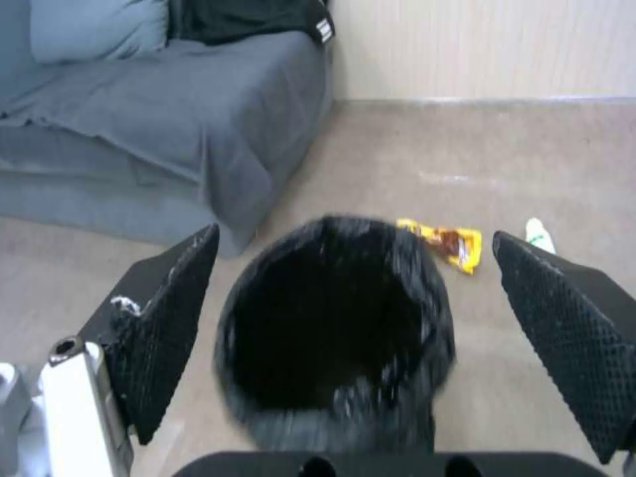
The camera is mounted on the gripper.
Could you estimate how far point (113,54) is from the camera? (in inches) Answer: 44.8 inches
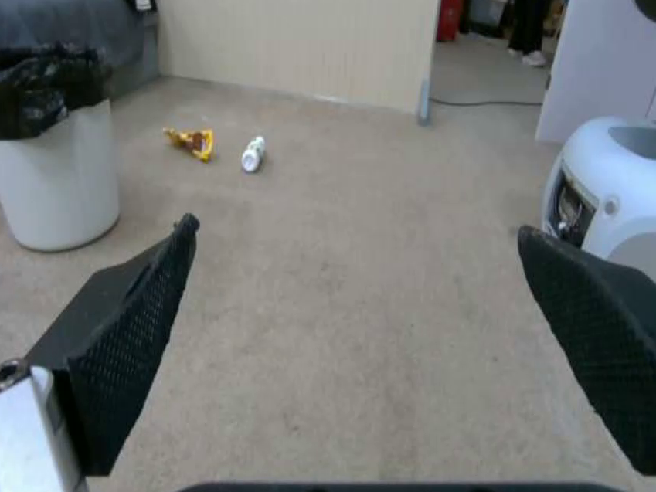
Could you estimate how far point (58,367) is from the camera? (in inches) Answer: 2.6 inches
